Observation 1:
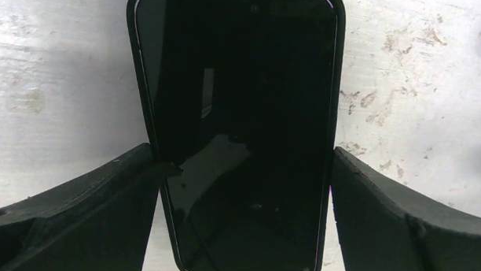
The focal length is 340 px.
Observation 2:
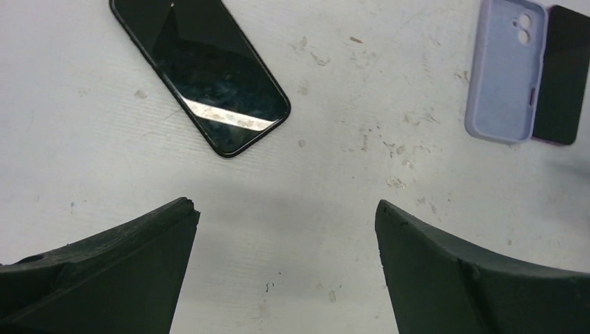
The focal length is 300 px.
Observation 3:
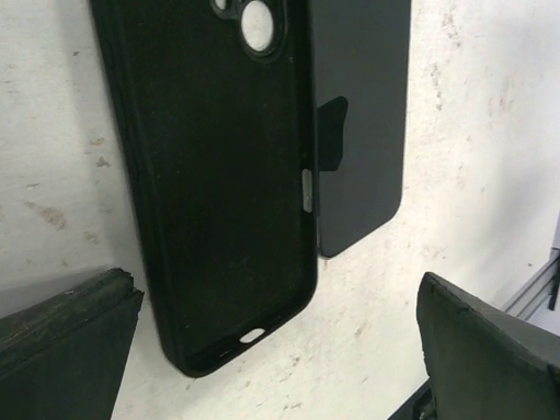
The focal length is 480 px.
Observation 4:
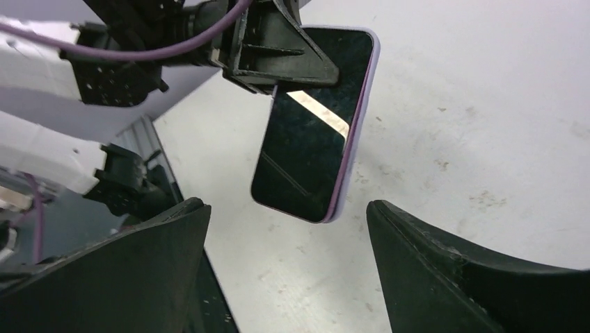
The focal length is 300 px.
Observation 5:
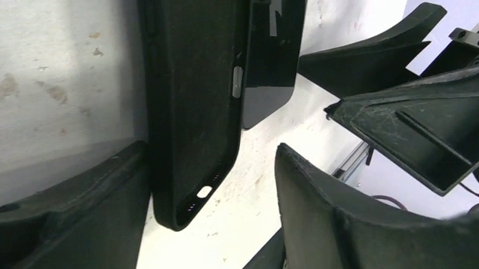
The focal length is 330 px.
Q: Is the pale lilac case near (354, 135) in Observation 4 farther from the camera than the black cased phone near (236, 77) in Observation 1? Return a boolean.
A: True
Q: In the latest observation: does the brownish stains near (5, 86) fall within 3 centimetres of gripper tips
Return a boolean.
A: False
